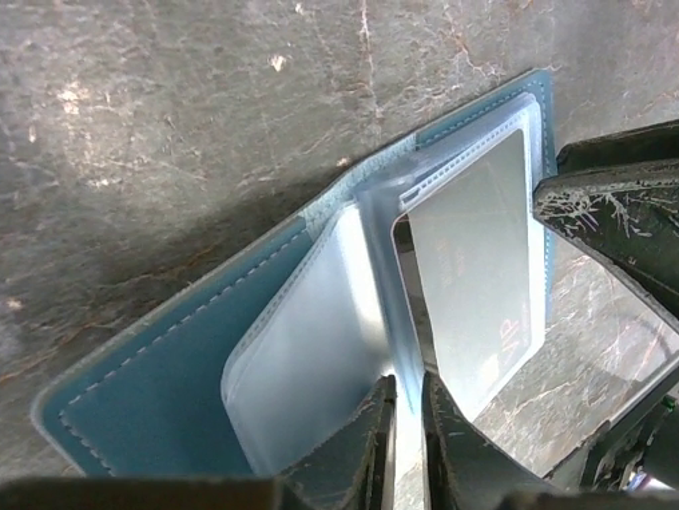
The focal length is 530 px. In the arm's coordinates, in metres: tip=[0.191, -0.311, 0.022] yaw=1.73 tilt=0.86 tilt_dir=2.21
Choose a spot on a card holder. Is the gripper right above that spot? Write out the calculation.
Card holder: at (135, 408)
Where the gripper would land: (370, 371)
Gap right in the picture ~ -0.065 m
Gap up in the picture ~ 0.026 m, ignoring height (the point only appears below the landing spot because of the viewpoint)
Picture right, in the arm's axes = (cos(yaw), sin(yaw)) = (cos(1.73), sin(1.73)) = (-0.159, 0.987)
Picture up, in the arm's axes = (-sin(yaw), cos(yaw)) = (-0.987, -0.159)
Move = gap right * picture right + gap up * picture up = -0.065 * (-0.159, 0.987) + 0.026 * (-0.987, -0.159) = (-0.015, -0.068) m
New position = tip + move = (0.191, -0.311) + (-0.015, -0.068) = (0.176, -0.379) m
Length of the move = sqrt((-0.015)**2 + (-0.068)**2) = 0.070 m
Lined up (within 0.02 m)? 0.070 >= 0.02, so no
